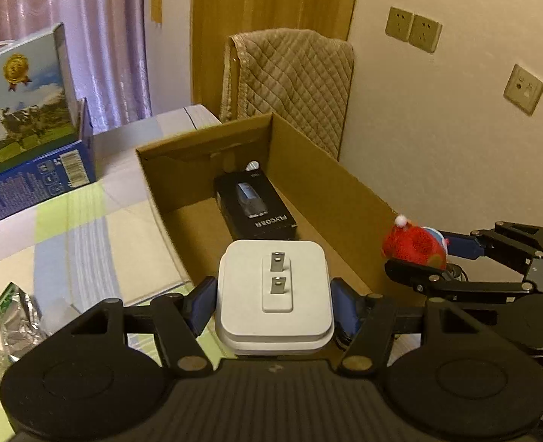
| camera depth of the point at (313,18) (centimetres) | 64.0 |
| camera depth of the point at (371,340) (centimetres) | 7.0 |
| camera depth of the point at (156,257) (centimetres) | 37.0 |
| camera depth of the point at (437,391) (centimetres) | 4.5 |
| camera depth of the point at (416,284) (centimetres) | 16.9 |
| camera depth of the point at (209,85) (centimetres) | 64.7 |
